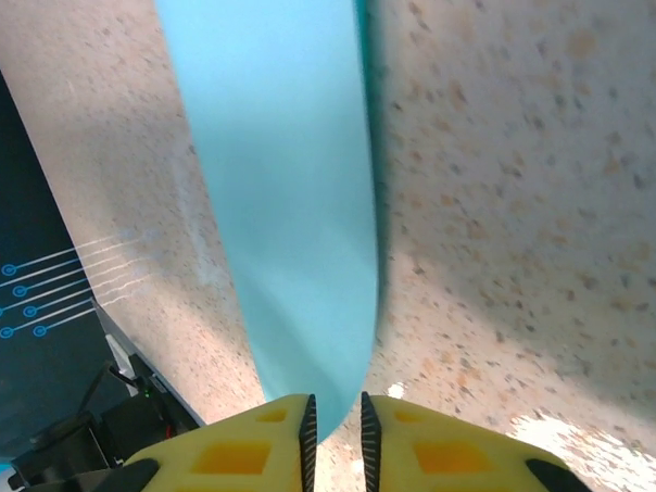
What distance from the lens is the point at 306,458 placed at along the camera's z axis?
3.16 inches

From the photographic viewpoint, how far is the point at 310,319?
0.168 meters

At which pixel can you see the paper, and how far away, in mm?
(288, 187), 145 mm

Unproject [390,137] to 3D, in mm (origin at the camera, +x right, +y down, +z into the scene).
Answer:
(15, -27, 105)

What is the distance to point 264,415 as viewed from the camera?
0.077 meters

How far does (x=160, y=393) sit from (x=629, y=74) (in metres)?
0.520

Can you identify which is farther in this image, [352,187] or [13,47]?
[13,47]

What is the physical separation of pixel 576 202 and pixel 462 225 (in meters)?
0.026

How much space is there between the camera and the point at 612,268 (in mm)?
77

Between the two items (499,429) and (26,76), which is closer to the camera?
(499,429)

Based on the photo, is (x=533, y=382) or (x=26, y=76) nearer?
(x=533, y=382)

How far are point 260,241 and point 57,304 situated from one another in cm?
66.0

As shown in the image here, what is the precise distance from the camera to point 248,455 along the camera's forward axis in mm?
70

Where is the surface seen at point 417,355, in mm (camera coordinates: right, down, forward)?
(27, 33, 127)

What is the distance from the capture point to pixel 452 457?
69mm

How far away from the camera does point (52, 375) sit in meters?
0.704

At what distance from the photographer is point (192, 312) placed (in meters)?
0.291

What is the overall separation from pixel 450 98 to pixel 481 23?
15mm
